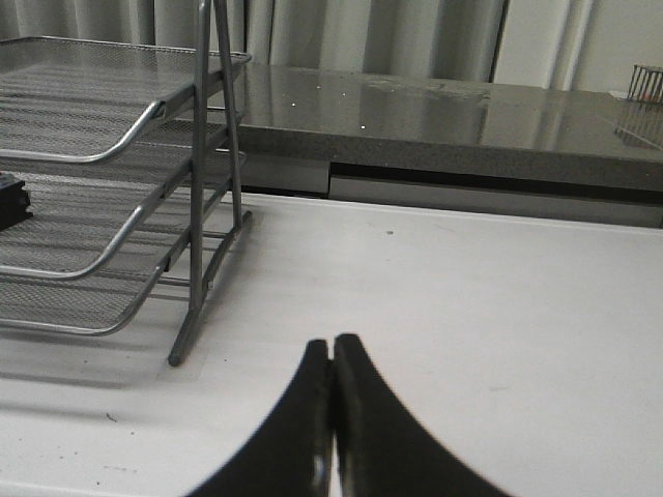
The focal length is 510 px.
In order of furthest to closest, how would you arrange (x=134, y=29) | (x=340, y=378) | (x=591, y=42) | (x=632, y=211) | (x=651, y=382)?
(x=134, y=29) → (x=591, y=42) → (x=632, y=211) → (x=651, y=382) → (x=340, y=378)

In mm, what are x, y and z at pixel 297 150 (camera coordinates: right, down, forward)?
(-41, -115, 682)

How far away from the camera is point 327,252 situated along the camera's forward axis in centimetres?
56.7

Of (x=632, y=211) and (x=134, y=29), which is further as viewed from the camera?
(x=134, y=29)

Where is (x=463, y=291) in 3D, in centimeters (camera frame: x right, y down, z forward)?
(13.6, 5.5, 51.3)

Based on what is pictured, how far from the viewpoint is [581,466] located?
1.078 feet

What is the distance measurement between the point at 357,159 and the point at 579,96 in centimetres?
65.0

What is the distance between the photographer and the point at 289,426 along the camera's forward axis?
0.254 ft

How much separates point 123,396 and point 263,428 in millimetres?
317

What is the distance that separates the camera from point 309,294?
487mm

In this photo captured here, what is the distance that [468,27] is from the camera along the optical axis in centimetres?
112.6

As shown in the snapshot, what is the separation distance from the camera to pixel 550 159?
656mm

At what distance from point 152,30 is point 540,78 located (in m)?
0.89

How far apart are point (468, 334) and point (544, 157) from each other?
31.8cm

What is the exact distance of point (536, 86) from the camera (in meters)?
1.13

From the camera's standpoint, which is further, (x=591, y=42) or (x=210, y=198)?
(x=591, y=42)

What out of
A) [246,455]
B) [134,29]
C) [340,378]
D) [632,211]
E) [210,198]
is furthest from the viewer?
[134,29]

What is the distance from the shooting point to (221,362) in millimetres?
391

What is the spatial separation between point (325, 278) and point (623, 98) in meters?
0.91

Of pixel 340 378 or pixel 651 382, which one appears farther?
pixel 651 382

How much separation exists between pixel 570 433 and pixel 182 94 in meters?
0.36

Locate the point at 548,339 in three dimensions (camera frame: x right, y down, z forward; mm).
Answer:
(193, 90, 450)

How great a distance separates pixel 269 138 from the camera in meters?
0.68
